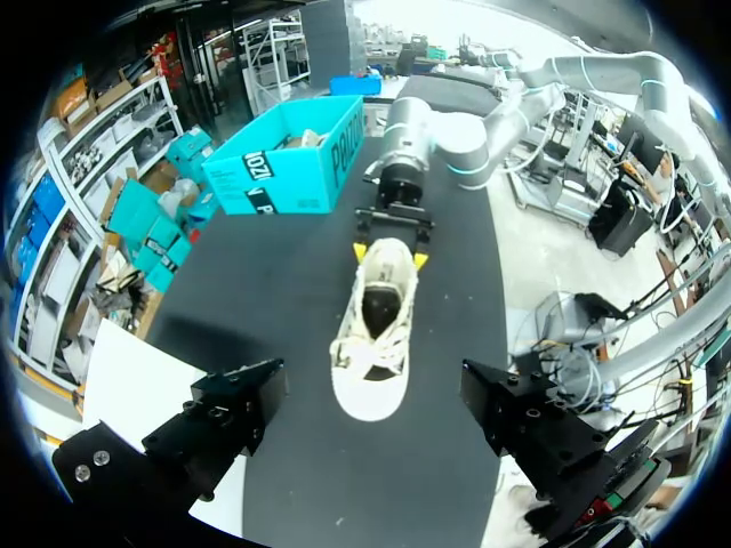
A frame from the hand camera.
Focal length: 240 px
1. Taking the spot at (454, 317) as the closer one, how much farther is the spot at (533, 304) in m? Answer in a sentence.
The depth gap between the spot at (454, 317) and the farther spot at (533, 304) is 0.807 m.
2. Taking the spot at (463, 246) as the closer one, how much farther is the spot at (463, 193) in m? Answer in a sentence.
The depth gap between the spot at (463, 246) and the farther spot at (463, 193) is 0.093 m.
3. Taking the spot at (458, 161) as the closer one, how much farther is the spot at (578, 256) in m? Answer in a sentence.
The depth gap between the spot at (458, 161) and the farther spot at (578, 256) is 0.948 m.
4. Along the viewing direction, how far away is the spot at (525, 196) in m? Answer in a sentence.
Looking through the camera, the spot at (525, 196) is about 1.609 m away.
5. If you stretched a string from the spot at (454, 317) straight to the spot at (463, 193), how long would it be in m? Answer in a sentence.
The Euclidean distance from the spot at (454, 317) to the spot at (463, 193) measures 0.332 m.
